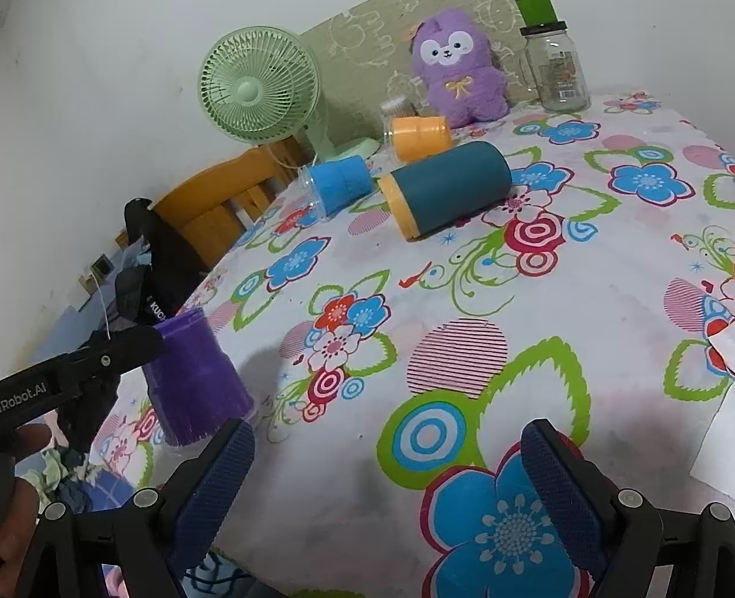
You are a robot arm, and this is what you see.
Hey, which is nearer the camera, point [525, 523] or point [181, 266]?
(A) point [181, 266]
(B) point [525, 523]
B
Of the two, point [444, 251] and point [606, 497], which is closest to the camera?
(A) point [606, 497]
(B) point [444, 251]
A
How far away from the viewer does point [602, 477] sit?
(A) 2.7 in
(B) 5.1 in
A
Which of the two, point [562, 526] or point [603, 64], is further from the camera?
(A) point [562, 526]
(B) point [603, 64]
B
